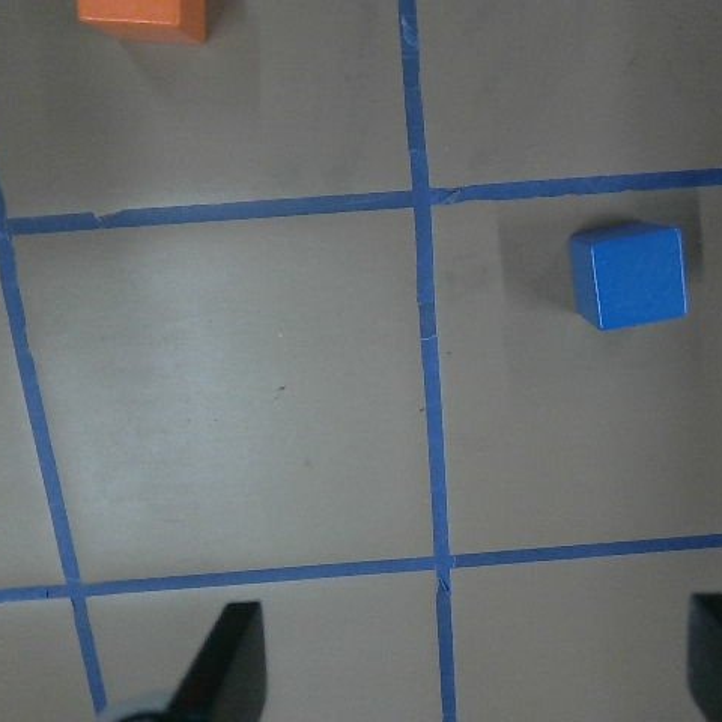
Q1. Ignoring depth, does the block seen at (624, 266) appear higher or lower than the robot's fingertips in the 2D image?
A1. higher

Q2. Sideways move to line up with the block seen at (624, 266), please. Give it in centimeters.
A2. right: 9.7

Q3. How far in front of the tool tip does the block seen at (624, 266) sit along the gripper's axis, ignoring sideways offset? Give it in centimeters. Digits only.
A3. 22.5

